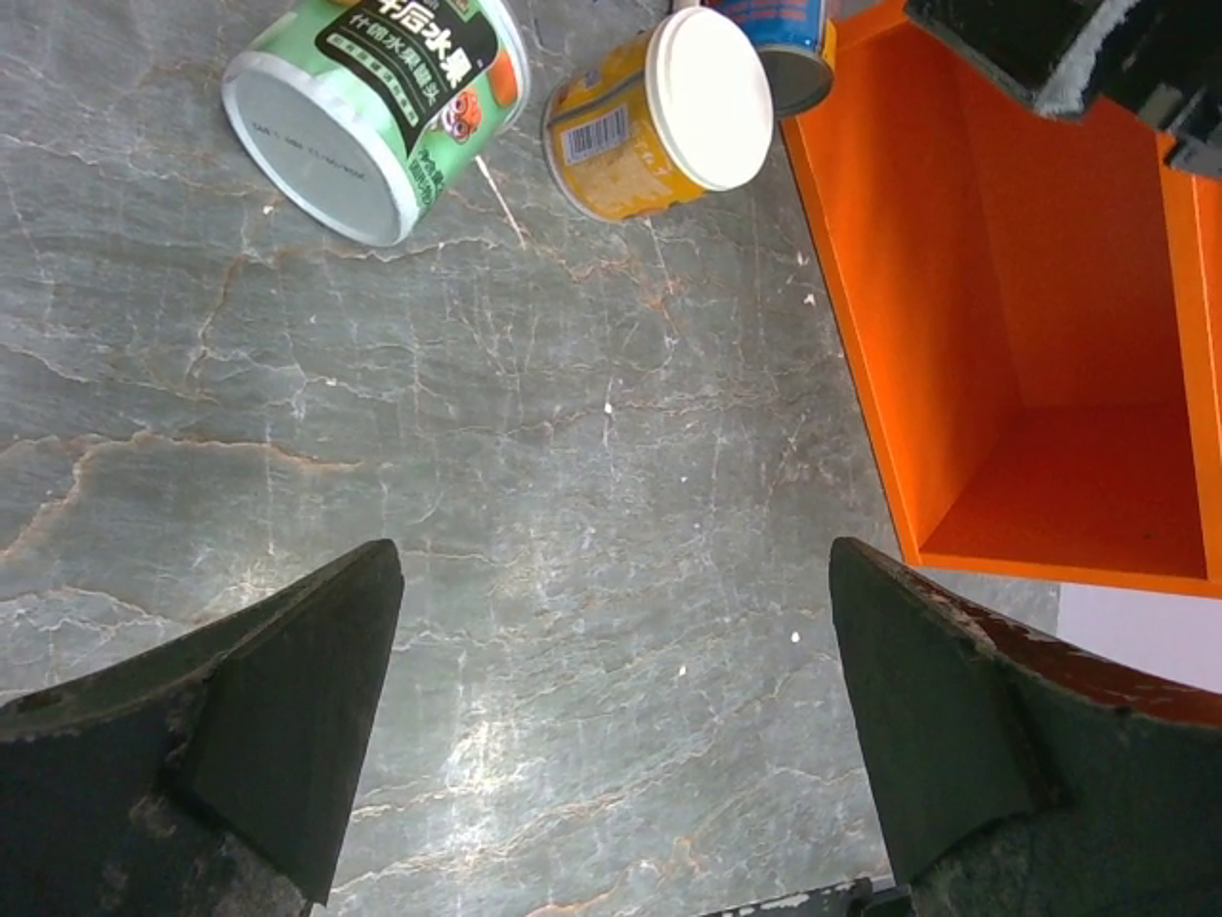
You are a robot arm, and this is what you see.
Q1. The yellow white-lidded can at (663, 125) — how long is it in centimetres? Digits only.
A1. 9.4

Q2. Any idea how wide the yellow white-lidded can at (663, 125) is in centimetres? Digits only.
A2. 6.3

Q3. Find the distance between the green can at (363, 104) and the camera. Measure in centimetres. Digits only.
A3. 19.8

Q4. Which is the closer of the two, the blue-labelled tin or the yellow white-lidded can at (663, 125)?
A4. yellow white-lidded can

